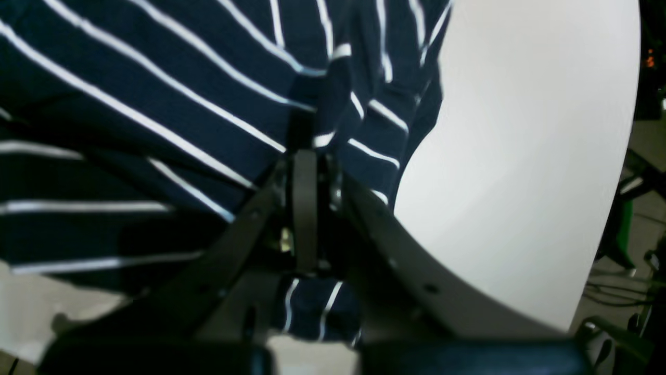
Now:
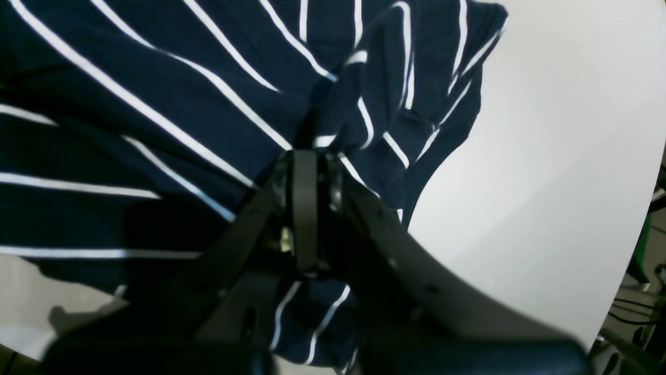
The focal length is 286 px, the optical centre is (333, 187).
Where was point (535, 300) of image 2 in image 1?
[509, 283]
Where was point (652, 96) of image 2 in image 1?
[602, 86]
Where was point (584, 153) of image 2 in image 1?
[542, 142]
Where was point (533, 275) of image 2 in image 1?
[506, 260]
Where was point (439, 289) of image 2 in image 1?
on the gripper
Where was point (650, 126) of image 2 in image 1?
[604, 115]
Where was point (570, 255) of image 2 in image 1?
[539, 239]
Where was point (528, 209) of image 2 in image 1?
[494, 197]
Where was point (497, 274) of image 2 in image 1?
[471, 260]
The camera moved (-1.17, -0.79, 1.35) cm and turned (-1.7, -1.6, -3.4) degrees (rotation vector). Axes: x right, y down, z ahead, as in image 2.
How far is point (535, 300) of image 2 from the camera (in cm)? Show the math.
Match in image 1: (509, 283)
Lens distortion: small
Corrected for the turn = (509, 283) rotated by (1.7, 1.6, 3.4) degrees = (512, 286)
Shift in x = 512 - 535 = -23 px
Pixels from centre = 512 - 333 = 179 px
Depth = (focal length * move right - pixels from centre * move ahead) / shift = (286 * (-1.17) - 179 * 1.35) / (-23) = (-334.62 - 241.65) / (-23) = -576.27 / (-23) = 25.1 cm
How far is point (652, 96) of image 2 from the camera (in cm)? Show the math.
Match in image 1: (602, 86)
Lens distortion: too large to triangulate
Depth ≈ 26.2 cm
